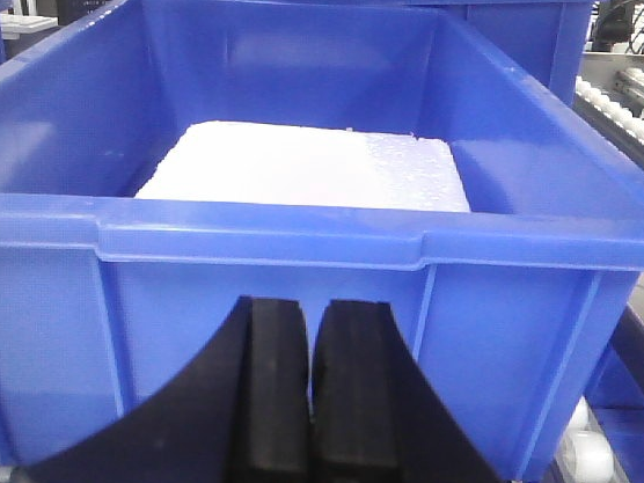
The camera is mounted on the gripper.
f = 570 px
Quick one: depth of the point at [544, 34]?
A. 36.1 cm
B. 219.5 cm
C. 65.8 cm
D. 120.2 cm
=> C.
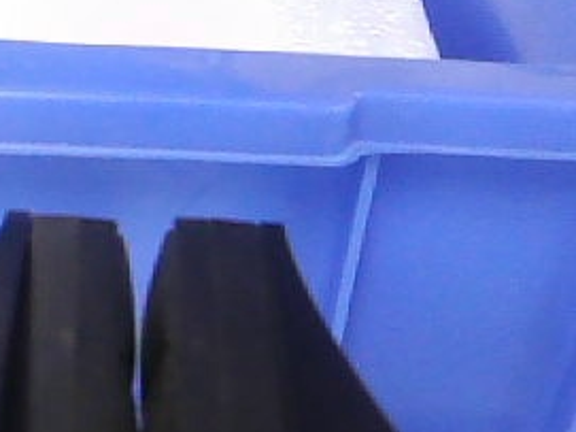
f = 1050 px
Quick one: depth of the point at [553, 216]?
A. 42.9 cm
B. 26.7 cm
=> B.
